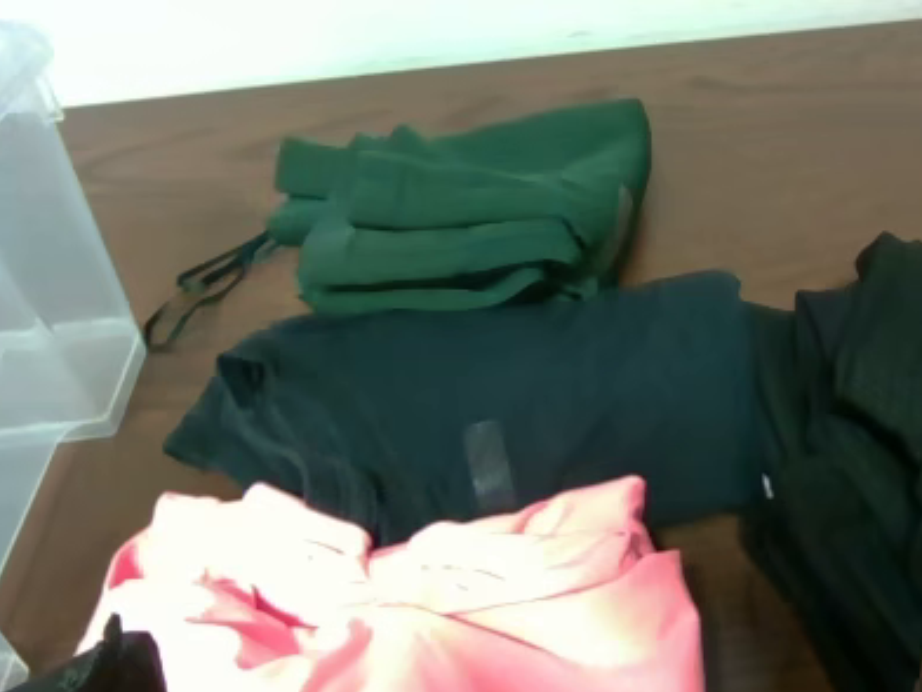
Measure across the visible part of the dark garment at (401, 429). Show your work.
Actual span ≈ 21.5 cm
Edges: (173, 454), (751, 391)
Span in pixels = √((751 − 173)² + (454 − 391)²) = 581 px
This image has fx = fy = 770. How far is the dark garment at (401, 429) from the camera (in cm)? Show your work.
Depth = focal length × actual span / span in pixels = 770 × 21.5 / 581 = 28.5 cm
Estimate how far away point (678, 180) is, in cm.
43.3
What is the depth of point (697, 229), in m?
0.396
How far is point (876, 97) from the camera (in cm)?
48.8
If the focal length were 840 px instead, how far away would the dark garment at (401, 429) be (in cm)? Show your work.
Depth = focal length × actual span / span in pixels = 840 × 21.5 / 581 = 31.1 cm
